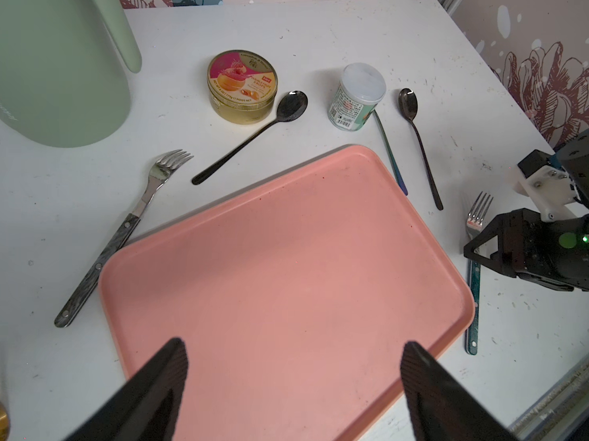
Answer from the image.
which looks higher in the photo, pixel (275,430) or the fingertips The fingertips are higher in the photo.
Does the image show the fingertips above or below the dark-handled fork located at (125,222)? The fingertips appear below the dark-handled fork located at (125,222) in the image.
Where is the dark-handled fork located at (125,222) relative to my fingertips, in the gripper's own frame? You'd move 18.5 cm left, 6.5 cm down and 18.7 cm forward.
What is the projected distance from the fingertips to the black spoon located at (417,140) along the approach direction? Looks like 38.6 cm.
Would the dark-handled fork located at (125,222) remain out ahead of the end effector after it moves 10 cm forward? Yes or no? Yes
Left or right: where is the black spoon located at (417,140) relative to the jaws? The black spoon located at (417,140)? right.
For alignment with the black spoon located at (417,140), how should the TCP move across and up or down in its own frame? The sideways and vertical offset from the gripper's axis to the black spoon located at (417,140) is 20.7 cm right and 3.4 cm down.
